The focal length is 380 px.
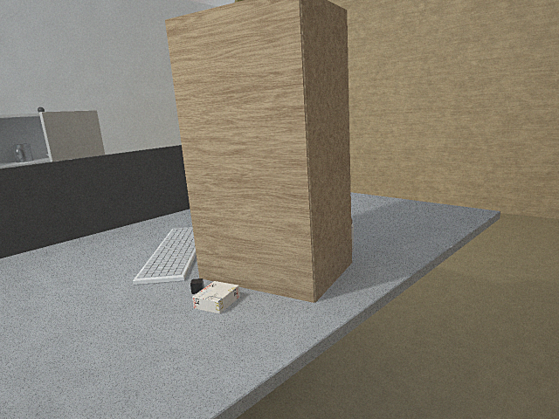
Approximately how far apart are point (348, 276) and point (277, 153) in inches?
14.49

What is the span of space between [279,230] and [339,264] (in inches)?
8.04

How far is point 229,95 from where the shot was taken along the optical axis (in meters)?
0.794

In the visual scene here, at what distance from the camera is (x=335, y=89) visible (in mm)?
834

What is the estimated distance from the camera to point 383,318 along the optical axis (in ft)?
6.959

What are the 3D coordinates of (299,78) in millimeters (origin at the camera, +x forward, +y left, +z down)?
(707, -36, -244)

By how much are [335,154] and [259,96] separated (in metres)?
0.219

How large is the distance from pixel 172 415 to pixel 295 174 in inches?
18.30

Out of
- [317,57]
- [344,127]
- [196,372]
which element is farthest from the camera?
[344,127]

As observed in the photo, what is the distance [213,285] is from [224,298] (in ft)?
0.228

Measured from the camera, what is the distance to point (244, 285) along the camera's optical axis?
910 mm

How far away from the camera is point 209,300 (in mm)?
806

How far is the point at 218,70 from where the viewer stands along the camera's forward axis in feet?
2.594

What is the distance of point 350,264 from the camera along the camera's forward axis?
100.4 cm

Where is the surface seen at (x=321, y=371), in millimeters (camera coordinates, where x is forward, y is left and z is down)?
(1732, -193, 737)

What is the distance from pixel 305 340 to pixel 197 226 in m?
0.402

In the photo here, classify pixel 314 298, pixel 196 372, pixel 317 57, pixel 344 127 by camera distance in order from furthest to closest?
1. pixel 344 127
2. pixel 314 298
3. pixel 317 57
4. pixel 196 372

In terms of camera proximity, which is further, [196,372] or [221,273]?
[221,273]

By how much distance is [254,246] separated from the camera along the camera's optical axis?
864mm

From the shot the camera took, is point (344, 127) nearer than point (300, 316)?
No

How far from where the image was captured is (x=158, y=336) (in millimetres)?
738

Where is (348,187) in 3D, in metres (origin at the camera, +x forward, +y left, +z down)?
(0.945, -0.170, -0.055)
